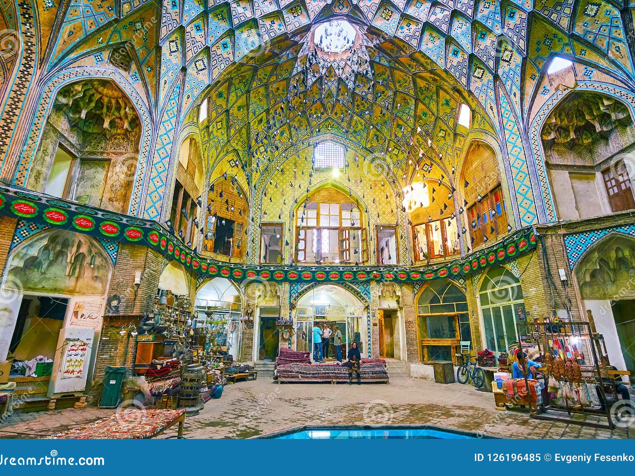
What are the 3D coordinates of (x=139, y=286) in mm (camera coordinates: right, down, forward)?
(-5369, 1469, 9732)

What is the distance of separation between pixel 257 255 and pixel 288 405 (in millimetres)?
10858

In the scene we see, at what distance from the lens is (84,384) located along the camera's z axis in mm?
8668

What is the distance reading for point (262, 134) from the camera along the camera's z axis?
18699 mm

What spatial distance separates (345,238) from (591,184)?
37.0 ft

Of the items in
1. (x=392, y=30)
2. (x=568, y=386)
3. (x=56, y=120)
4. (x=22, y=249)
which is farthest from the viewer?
(x=392, y=30)

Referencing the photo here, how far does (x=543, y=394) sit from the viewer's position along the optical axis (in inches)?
285

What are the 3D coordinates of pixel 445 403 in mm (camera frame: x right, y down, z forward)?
(3241, 4189, 8169)

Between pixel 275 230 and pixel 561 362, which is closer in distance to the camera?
pixel 561 362

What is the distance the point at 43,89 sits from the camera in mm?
9128

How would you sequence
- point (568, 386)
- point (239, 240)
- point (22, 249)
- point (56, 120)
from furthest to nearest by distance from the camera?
point (239, 240) > point (56, 120) > point (22, 249) > point (568, 386)

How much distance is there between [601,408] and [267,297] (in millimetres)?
13895

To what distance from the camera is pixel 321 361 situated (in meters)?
15.0

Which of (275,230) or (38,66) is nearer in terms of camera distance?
(38,66)

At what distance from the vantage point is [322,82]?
61.0 ft

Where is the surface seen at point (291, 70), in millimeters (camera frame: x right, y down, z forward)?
(-1362, -8956, 17249)

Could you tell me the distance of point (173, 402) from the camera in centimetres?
734

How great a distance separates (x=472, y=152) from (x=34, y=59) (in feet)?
54.9

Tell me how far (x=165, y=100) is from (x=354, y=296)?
1278 centimetres

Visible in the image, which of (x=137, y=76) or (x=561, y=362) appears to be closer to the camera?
(x=561, y=362)

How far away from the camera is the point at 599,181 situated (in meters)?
12.2

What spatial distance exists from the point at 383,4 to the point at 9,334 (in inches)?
716

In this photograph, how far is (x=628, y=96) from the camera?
33.7ft
